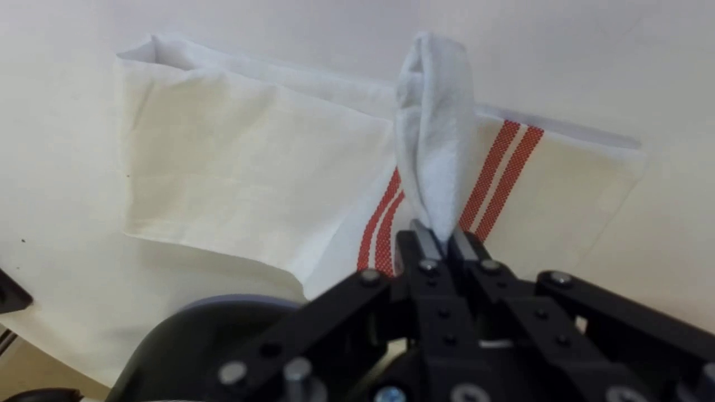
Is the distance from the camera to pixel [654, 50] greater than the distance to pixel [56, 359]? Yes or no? no
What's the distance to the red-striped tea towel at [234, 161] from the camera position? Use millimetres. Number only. 283
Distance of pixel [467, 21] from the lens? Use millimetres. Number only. 221
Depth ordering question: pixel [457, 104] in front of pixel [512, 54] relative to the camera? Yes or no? yes
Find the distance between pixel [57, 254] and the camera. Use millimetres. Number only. 364
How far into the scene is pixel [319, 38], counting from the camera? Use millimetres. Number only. 233
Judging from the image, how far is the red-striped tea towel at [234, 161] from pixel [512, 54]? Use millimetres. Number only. 188
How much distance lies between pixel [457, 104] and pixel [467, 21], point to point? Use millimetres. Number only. 95
